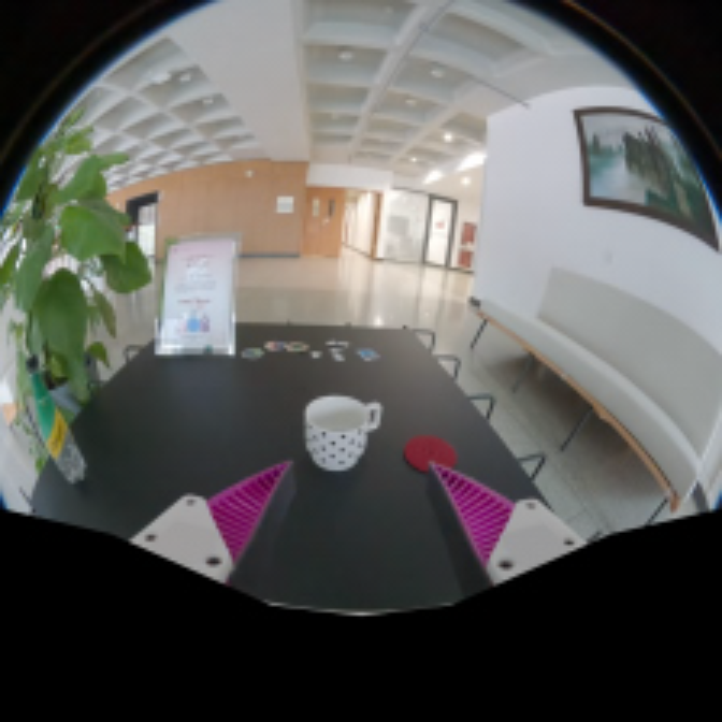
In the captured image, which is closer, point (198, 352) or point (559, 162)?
point (198, 352)

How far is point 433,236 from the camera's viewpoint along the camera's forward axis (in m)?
7.63

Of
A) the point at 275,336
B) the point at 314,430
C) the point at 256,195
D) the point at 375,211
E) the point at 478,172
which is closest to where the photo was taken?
the point at 314,430

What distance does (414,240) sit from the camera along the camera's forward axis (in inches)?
298.76

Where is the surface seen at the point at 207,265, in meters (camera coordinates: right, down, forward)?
(-0.414, -0.255, 0.650)

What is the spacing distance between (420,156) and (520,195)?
437.4cm

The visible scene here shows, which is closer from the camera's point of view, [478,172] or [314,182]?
[478,172]

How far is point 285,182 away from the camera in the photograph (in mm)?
6232

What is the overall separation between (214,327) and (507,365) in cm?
188.5

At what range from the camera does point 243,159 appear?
221.53 inches

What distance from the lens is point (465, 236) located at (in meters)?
7.63

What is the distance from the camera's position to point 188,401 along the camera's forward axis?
19.16 inches

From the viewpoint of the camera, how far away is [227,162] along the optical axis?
18.359ft

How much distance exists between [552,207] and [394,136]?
418.9 cm

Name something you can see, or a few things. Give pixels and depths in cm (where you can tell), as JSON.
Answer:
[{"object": "white sign card", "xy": [201, 298], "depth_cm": 65.6}, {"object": "leafy green plant", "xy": [59, 275]}, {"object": "black table", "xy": [195, 427], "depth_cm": 42.2}]

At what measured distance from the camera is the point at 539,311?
77.95 inches

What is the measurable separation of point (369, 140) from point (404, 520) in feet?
22.58

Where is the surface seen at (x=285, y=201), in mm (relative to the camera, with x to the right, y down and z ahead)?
(-2027, -4229, 6467)
